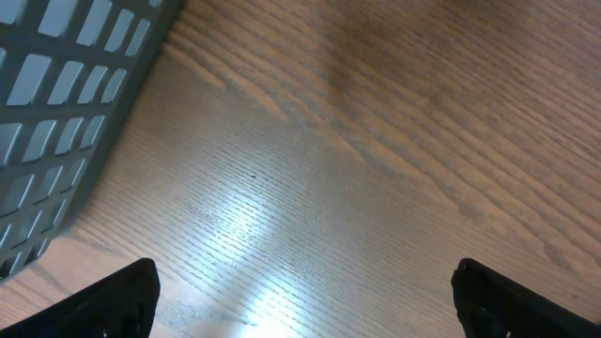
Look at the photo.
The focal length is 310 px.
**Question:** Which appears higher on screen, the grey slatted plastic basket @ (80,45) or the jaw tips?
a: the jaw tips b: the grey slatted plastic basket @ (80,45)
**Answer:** b

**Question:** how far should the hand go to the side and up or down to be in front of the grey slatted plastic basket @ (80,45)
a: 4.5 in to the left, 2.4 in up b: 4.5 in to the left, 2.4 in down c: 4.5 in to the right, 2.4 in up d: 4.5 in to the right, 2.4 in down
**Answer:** a

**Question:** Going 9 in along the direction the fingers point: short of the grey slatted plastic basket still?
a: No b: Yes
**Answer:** a

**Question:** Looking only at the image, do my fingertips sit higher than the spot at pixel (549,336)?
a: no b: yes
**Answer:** b

